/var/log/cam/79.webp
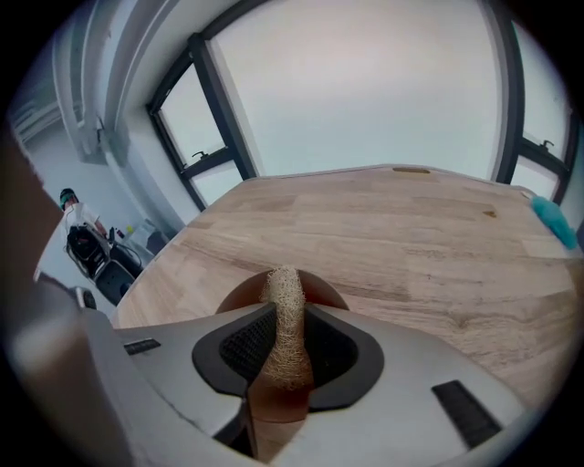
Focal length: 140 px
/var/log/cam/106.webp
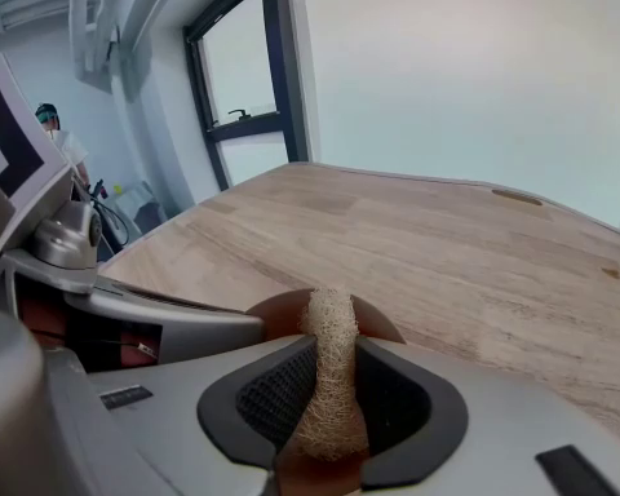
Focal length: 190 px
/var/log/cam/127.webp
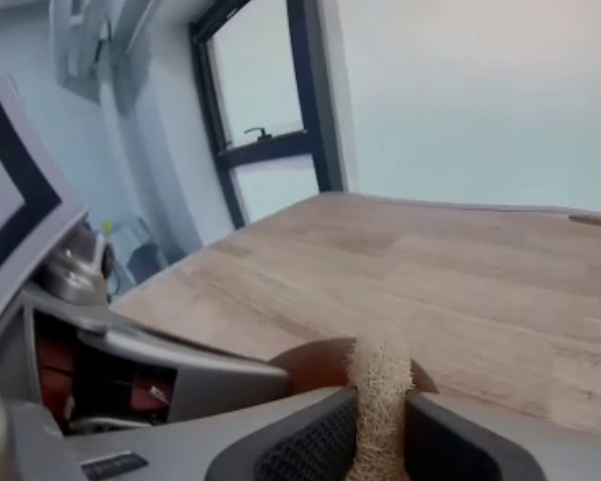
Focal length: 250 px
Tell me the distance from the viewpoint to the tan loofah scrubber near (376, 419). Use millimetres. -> roughly 86 millimeters
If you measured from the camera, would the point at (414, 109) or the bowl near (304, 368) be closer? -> the bowl near (304, 368)
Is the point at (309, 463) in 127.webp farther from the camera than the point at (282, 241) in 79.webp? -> no
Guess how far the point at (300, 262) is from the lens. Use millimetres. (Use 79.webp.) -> roughly 184 millimeters
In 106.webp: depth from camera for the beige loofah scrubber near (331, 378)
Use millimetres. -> roughly 97 millimeters
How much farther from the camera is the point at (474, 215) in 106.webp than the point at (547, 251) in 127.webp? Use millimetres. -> 42 millimeters
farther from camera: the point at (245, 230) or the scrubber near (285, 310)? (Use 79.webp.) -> the point at (245, 230)
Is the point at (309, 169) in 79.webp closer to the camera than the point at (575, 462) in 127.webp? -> no
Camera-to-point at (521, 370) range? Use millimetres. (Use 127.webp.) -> roughly 108 millimeters
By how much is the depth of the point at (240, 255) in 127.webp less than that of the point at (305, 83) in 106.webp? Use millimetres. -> 296 millimeters
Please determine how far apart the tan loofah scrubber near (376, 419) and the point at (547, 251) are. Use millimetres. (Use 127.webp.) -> roughly 295 millimeters
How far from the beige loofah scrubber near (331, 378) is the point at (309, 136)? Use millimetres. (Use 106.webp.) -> roughly 1015 millimeters
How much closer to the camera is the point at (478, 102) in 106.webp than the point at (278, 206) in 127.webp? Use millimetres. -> 985 millimeters
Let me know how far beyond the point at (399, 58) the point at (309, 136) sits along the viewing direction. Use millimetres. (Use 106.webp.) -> roughly 427 millimeters
